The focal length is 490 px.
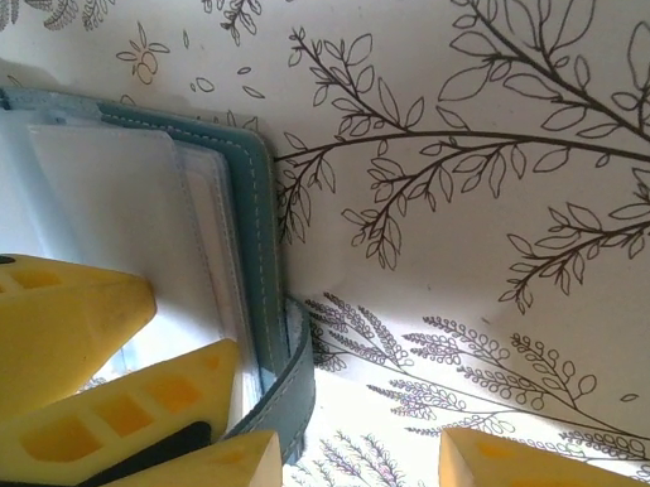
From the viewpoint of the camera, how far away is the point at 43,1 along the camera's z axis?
0.13 m

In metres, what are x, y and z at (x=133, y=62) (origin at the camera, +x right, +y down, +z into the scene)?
(-0.045, -0.043, 0.121)

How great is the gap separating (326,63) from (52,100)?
3.78 inches

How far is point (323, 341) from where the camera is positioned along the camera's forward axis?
0.12 m

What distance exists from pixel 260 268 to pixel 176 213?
0.03m

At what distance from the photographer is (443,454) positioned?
87 mm

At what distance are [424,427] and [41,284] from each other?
107 millimetres

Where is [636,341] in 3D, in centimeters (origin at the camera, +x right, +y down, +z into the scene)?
(5.1, 1.6, 7.6)

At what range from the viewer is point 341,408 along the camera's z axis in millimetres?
131

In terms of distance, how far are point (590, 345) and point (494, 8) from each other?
2.23 inches

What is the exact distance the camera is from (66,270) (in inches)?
5.44

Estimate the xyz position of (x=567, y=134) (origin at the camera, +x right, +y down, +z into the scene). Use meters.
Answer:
(0.035, -0.016, 0.070)

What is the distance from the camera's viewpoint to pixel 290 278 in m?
0.12

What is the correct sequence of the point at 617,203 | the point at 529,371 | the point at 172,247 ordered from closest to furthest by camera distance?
1. the point at 617,203
2. the point at 529,371
3. the point at 172,247

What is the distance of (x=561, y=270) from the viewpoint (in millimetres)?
79

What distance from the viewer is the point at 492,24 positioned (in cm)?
7.0

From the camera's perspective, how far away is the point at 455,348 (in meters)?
0.10

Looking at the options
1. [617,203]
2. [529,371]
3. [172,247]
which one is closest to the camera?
[617,203]

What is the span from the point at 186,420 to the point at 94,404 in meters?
0.02

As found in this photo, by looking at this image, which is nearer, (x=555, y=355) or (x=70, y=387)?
(x=555, y=355)

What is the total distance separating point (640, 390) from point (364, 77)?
0.07m

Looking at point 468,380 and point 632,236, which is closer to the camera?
point 632,236

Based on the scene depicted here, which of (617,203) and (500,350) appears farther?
(500,350)
